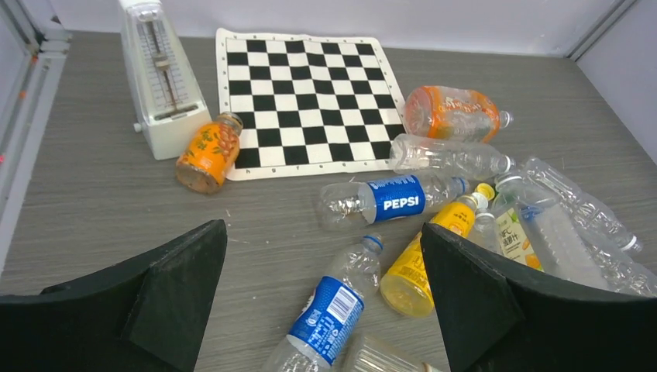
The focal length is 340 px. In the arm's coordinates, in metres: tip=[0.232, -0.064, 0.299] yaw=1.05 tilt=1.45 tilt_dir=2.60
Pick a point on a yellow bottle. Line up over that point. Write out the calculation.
Yellow bottle: at (404, 282)
Spot straight below the gripper: (279, 337)
Offset right in the image ≈ 0.132 m
Offset up in the image ≈ 0.049 m
Image right, in the arm's axes = (cos(yaw), sin(yaw)) = (cos(1.05), sin(1.05)) = (0.498, 0.867)
Image up, in the arm's axes = (-sin(yaw), cos(yaw)) = (-0.867, 0.498)
Move = offset right × image right + offset up × image up = 0.132 × (0.498, 0.867) + 0.049 × (-0.867, 0.498) = (0.023, 0.139) m
New position = tip + move = (0.232, -0.064) + (0.023, 0.139) = (0.255, 0.075) m
Length of the move = √(0.023² + 0.139²) = 0.141 m
Lined up before moving (within 0.02 m)? 0.141 ≥ 0.02, so no
